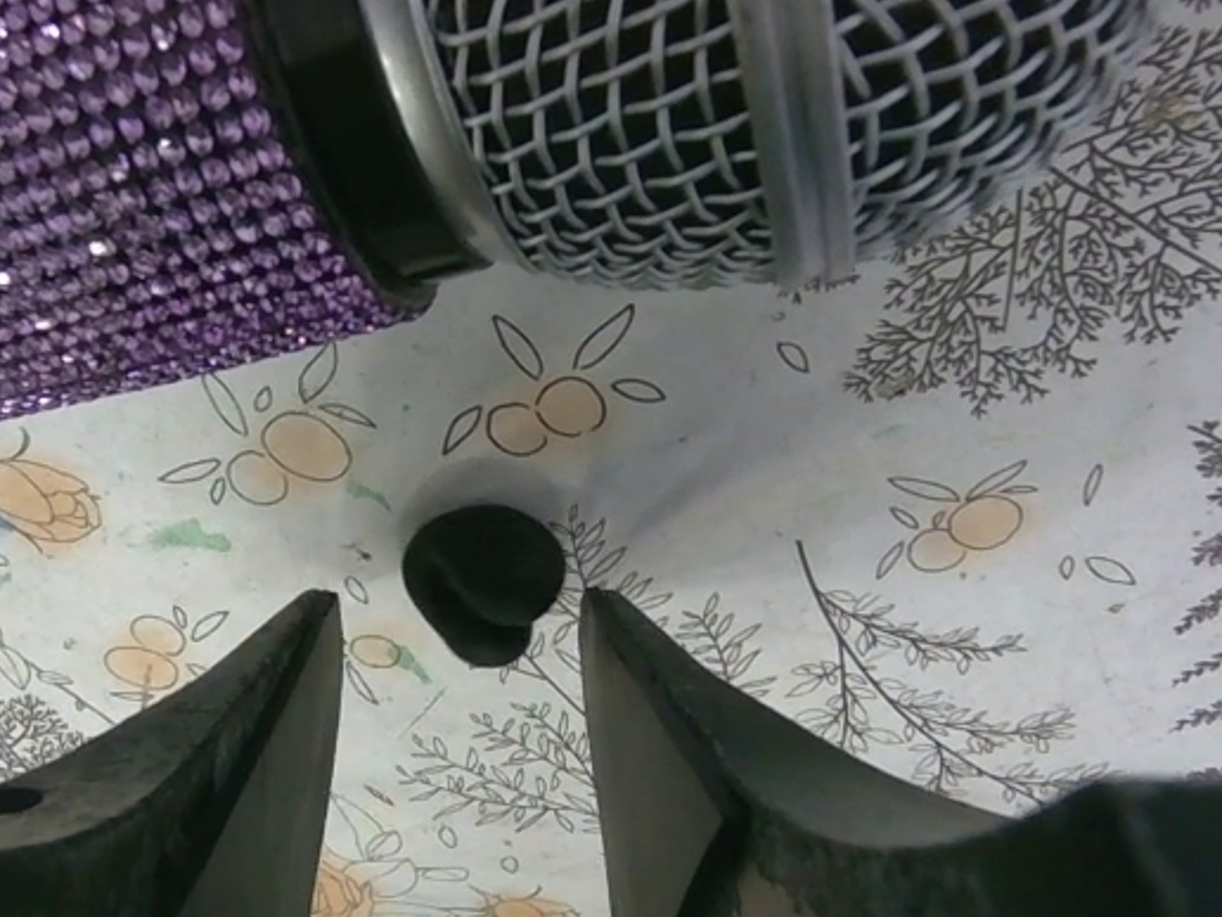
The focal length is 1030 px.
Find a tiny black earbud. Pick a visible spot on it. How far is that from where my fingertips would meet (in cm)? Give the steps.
Where the fingertips would meet: at (458, 612), depth ≈ 14.9 cm
Tiny black earbud: at (486, 558), depth ≈ 14.5 cm
Ahead = object depth - fingertip depth = 14.5 - 14.9 = -0.4 cm
Right of the fingertips ≈ 0.4 cm
Down from the fingertips ≈ -0.8 cm
Total distance = √(ahead² + right² + down²) = √((-0.4)² + 0.4² + (-0.8)²) = 1.0 cm
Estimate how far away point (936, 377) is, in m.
0.13
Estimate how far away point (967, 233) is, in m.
0.11
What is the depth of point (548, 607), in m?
0.15
